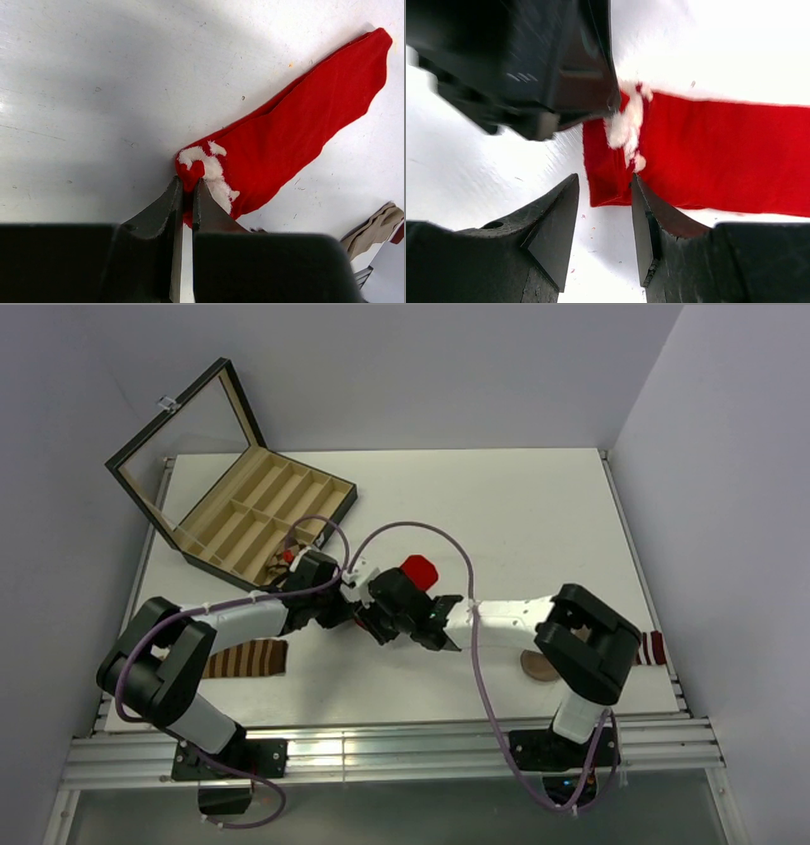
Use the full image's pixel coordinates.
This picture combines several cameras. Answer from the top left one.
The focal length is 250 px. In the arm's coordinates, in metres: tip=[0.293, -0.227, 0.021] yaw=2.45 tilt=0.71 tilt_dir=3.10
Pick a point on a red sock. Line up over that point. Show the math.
Red sock: pixel (296, 132)
Spot straight below the gripper: (181, 173)
Error right in the picture ≈ 0.094 m
Error up in the picture ≈ 0.012 m
Picture right, in the arm's axes = (cos(yaw), sin(yaw)) = (cos(2.45), sin(2.45)) = (-0.770, 0.638)
Picture up, in the arm's axes = (-sin(yaw), cos(yaw)) = (-0.638, -0.770)
Move = error right × picture right + error up × picture up = 0.094 × (-0.770, 0.638) + 0.012 × (-0.638, -0.770) = (-0.080, 0.051) m
Target = tip + move = (0.293, -0.227) + (-0.080, 0.051) = (0.213, -0.176) m
Length of the move = √((-0.080)² + 0.051²) = 0.095 m
Already lined up (within 0.02 m)? 0.095 ≥ 0.02, so no
